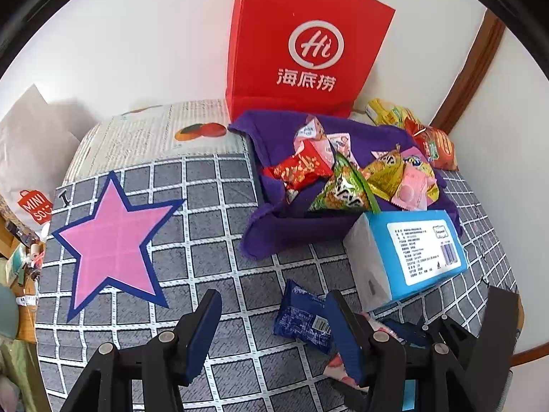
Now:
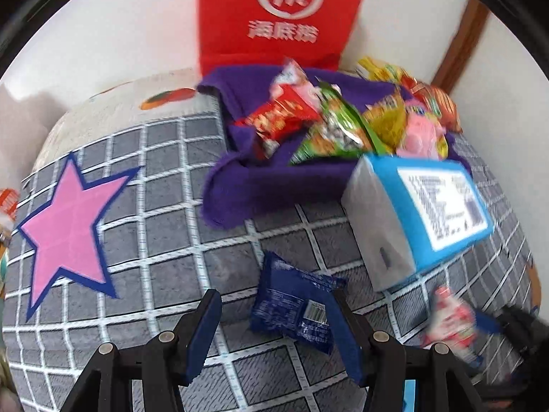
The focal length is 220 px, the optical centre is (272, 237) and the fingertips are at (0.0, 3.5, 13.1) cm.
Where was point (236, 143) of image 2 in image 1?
[268, 195]
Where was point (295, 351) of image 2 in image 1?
[303, 352]
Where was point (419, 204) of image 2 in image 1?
[399, 251]
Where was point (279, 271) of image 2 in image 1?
[296, 294]
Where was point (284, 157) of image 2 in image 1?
[302, 205]
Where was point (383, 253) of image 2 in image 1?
[370, 284]
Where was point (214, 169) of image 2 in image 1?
[253, 216]
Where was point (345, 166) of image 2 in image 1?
[349, 218]
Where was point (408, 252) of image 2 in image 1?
[387, 286]
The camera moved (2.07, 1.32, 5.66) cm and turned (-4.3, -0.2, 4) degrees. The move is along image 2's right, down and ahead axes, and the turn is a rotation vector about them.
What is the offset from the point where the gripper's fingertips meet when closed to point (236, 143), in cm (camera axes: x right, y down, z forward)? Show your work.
Match in image 1: (268, 195)
Lens distortion: too large to triangulate
Depth ≈ 16.2 cm
Right of the camera ≈ -2.9 cm
Down from the camera ≈ -7.5 cm
Offset = (right, down, depth) - fingertips = (-2.9, -7.5, 16.2) - (0.0, 3.5, 13.1) = (-2.9, -11.0, 3.1) cm
Between the fingers? no
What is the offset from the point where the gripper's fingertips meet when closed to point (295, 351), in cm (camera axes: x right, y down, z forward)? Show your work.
Match in image 1: (303, 352)
Lens distortion: too large to triangulate
Depth ≈ 12.9 cm
Right of the camera ≈ 1.5 cm
Down from the camera ≈ 7.5 cm
Offset = (right, down, depth) - fingertips = (1.5, 7.5, 12.9) - (0.0, 3.5, 13.1) = (1.5, 4.0, -0.2) cm
Between the fingers? no
